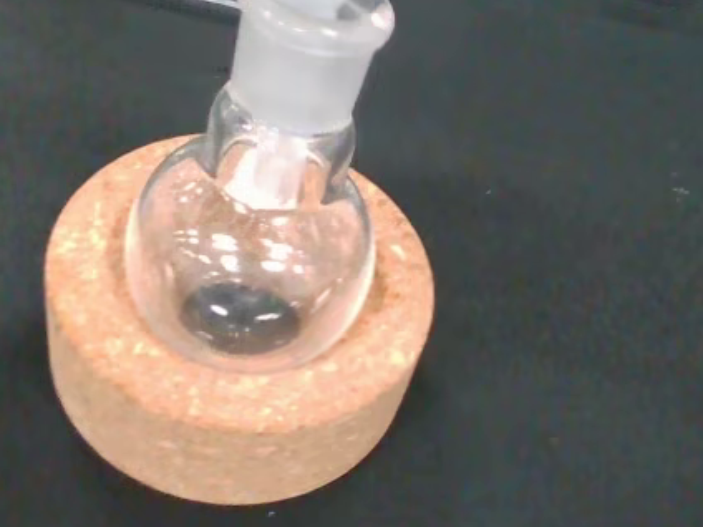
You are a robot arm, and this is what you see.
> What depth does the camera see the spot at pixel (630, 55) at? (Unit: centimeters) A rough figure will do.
Its depth is about 33 centimeters.
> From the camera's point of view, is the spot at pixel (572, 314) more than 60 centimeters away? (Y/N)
N
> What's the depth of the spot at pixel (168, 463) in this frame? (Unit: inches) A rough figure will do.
Roughly 8 inches.
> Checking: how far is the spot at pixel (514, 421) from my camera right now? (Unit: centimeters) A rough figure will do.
Around 23 centimeters.
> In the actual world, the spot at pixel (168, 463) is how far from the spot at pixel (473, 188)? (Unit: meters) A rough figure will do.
About 0.12 meters apart.
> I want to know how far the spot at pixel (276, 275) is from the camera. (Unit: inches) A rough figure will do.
Its depth is about 7 inches.
